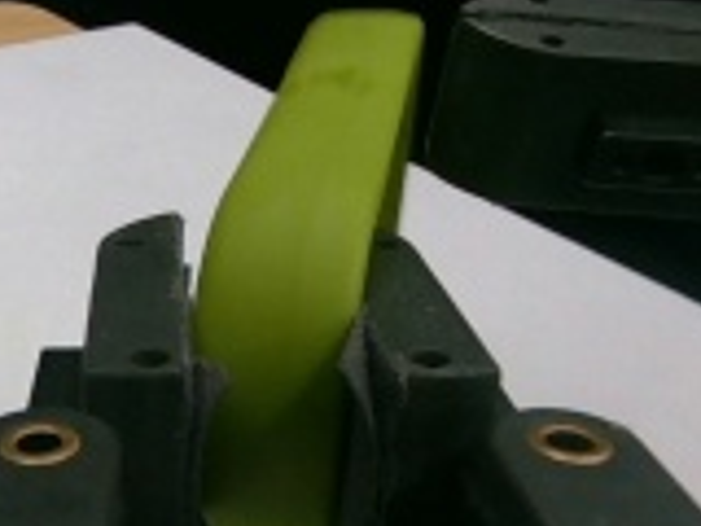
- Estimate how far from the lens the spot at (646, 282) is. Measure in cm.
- In camera coordinates, the spot at (646, 282) has a depth of 50.8 cm.
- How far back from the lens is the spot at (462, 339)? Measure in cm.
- The estimated depth of the spot at (462, 339) from the camera is 8.8 cm.
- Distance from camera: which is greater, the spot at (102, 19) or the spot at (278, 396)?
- Of the pair the spot at (102, 19) and the spot at (278, 396), the one farther out is the spot at (102, 19).
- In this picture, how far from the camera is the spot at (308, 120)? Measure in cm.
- Along the camera's viewing axis, the spot at (308, 120) is 10.9 cm out.
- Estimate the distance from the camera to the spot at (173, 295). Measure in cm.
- The depth of the spot at (173, 295) is 9.4 cm.
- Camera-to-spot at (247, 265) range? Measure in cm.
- In camera coordinates, the spot at (247, 265) has a depth of 9.2 cm.
